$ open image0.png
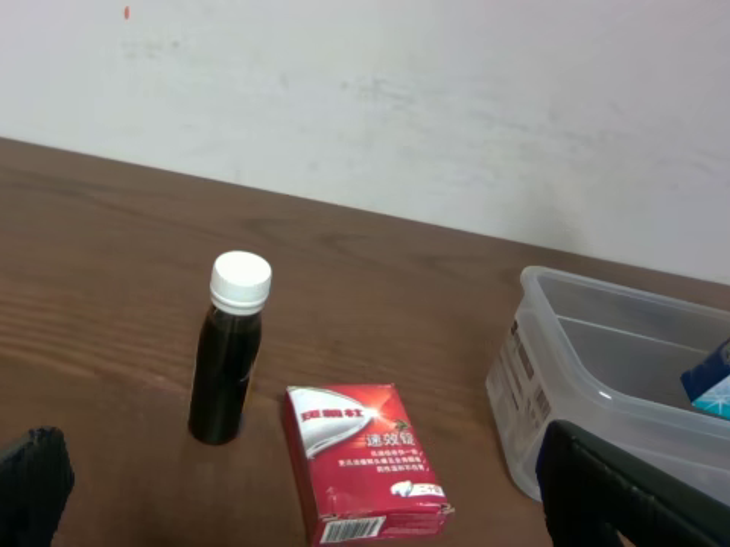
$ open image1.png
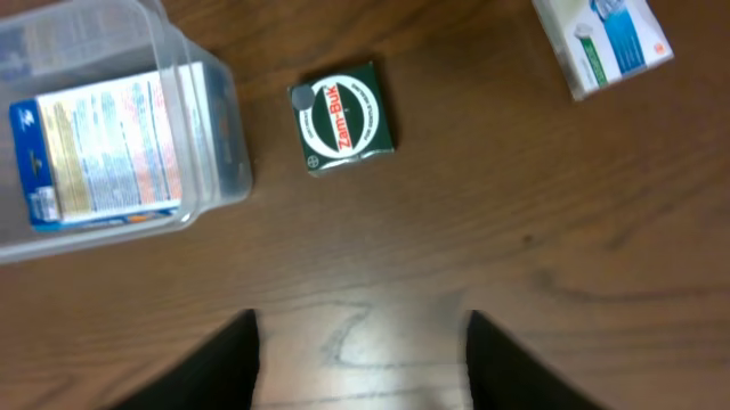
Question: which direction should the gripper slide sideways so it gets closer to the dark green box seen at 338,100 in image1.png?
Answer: left

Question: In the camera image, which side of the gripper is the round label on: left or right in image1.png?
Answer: left

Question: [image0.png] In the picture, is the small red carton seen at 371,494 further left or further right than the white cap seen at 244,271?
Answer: right

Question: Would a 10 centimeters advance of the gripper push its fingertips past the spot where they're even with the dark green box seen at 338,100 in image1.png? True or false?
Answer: false

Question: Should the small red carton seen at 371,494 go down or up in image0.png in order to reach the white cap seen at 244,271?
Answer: up

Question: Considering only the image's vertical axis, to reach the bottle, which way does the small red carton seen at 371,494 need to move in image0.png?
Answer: up

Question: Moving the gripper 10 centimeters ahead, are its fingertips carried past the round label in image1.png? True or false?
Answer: false

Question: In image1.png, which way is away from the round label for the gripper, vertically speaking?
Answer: down

